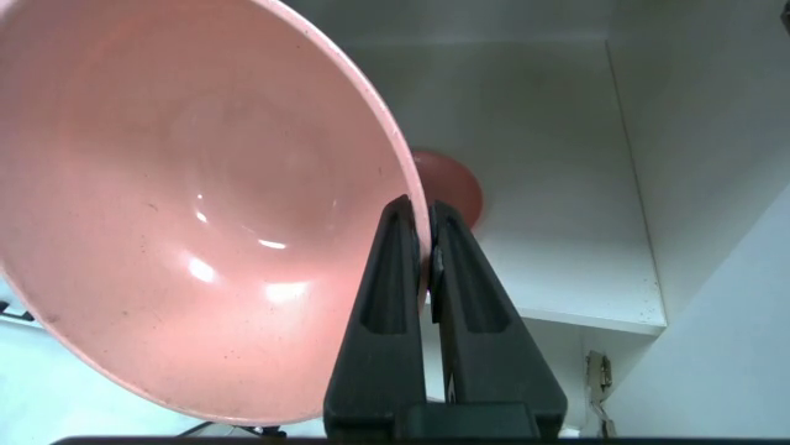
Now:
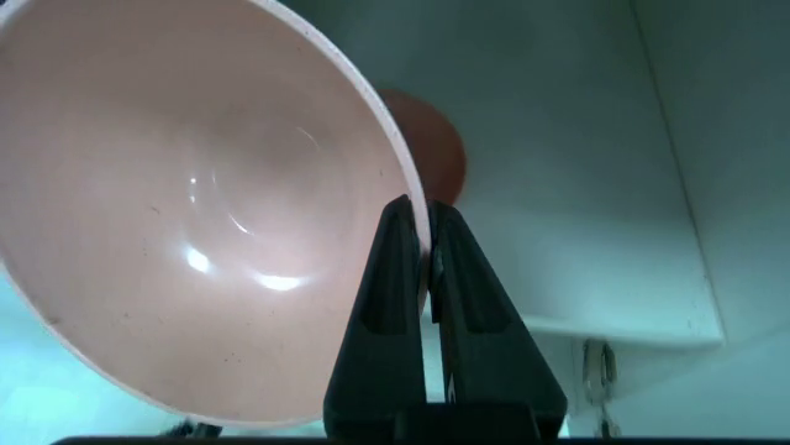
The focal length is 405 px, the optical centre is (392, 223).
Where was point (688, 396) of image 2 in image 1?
[649, 374]
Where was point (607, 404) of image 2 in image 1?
[603, 403]
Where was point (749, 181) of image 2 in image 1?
[675, 213]
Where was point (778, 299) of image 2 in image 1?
[688, 288]
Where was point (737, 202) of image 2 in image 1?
[670, 228]
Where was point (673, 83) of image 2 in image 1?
[640, 149]
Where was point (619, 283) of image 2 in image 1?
[593, 286]
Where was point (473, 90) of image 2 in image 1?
[494, 152]
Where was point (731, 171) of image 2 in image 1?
[667, 208]
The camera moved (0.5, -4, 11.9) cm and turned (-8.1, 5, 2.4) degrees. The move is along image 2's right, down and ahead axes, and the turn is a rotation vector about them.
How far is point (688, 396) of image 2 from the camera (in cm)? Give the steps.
In image 1: (649, 374)
Lens distortion: small
With the camera's turn undone = (649, 374) rotated by (8.1, -5, -2.4) degrees = (598, 297)
Disparity in y = 297 − 396 = -99 px
Pixels from centre = 297 − 223 = 74 px
Depth = (focal length × move down − pixels from centre × move ahead) ÷ disparity = (405 × (-4) − 74 × 11.9) ÷ (-99) = (-1620 − 880.6) ÷ (-99) = -2500.6 ÷ (-99) = 25.3 cm
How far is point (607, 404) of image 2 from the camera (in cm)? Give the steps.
In image 1: (603, 403)
Lens distortion: small
With the camera's turn undone = (603, 403) rotated by (8.1, -5, -2.4) degrees = (557, 325)
Disparity in y = 325 − 404 = -79 px
Pixels from centre = 325 − 223 = 102 px
Depth = (focal length × move down − pixels from centre × move ahead) ÷ disparity = (405 × (-4) − 102 × 11.9) ÷ (-79) = (-1620 − 1213.8) ÷ (-79) = -2833.8 ÷ (-79) = 35.9 cm
